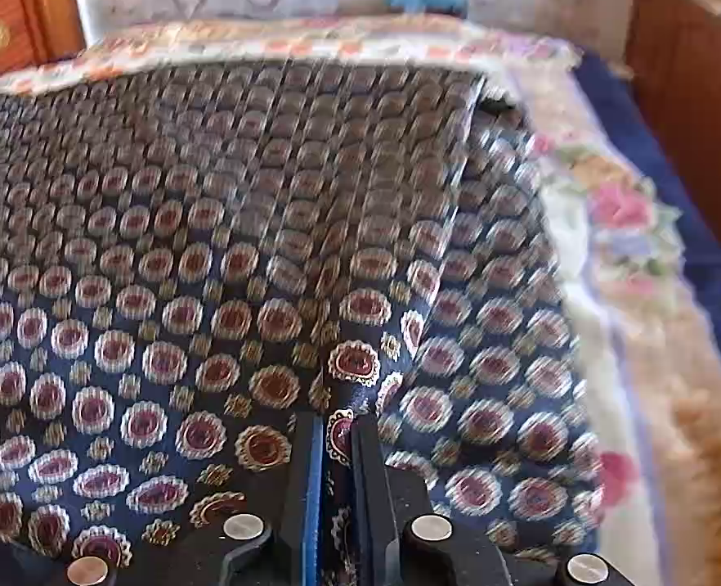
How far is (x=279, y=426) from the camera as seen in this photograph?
0.154 meters

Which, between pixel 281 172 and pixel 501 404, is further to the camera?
pixel 281 172

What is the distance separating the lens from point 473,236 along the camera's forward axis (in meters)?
0.212

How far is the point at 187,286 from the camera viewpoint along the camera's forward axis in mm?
196

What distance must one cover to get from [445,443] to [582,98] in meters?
1.014

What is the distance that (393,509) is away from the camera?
89 mm

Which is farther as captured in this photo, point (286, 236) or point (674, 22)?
point (674, 22)

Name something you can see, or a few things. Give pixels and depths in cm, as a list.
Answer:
- pale floral blanket (625, 236): 58.3 cm

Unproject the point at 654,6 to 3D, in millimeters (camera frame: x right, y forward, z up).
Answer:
(1098, 1415, 1054)

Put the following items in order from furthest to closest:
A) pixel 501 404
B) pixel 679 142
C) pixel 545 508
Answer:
pixel 679 142 > pixel 501 404 > pixel 545 508

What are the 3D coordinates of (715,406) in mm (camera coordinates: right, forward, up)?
(347, 395, -108)

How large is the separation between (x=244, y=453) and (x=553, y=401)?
0.330 ft

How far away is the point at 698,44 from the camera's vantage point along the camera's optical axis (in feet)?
3.855

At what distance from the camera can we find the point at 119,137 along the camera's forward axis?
263 millimetres

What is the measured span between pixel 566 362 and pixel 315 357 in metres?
0.088

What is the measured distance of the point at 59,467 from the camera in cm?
14.7

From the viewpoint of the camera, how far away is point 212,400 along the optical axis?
0.543 ft

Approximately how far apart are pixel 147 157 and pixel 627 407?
42.6 cm
